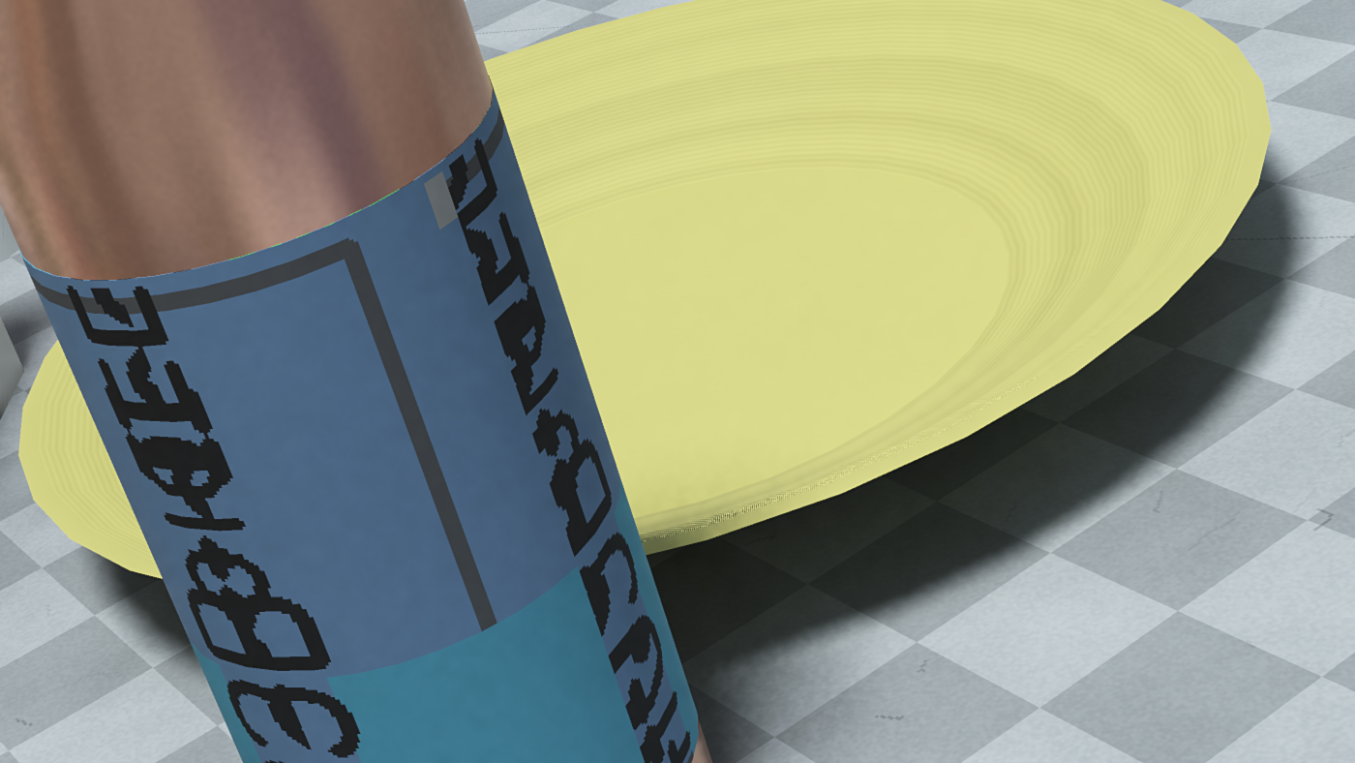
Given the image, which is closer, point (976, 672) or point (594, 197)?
point (976, 672)

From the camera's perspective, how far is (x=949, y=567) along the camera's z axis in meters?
0.320

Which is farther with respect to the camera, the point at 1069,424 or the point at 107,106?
the point at 1069,424

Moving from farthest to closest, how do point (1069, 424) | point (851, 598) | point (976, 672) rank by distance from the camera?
1. point (1069, 424)
2. point (851, 598)
3. point (976, 672)

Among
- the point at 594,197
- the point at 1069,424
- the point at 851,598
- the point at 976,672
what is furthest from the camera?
the point at 594,197

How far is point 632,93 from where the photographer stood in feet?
1.515

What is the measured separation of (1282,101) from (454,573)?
0.740 ft

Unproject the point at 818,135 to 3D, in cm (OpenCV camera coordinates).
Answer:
(2.5, -4.4, 44.0)

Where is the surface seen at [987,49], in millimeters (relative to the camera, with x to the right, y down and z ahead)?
(54, -58, 430)

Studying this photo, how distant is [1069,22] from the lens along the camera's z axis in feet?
1.378

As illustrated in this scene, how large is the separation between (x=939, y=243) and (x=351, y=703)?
0.575 ft

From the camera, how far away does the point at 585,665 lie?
0.254m

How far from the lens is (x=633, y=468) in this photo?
358mm

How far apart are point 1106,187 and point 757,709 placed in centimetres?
11.8

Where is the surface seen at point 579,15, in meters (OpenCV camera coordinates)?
(-0.022, -0.083, 0.557)

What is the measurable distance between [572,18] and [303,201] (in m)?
0.340

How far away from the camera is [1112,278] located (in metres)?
0.347

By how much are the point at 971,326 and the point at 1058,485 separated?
4.4 centimetres

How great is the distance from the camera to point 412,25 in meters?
0.227

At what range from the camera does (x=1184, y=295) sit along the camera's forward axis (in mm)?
367

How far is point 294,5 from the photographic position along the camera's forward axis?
0.717 ft

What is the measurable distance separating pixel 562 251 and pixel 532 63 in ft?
0.177

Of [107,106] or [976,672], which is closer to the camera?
[107,106]
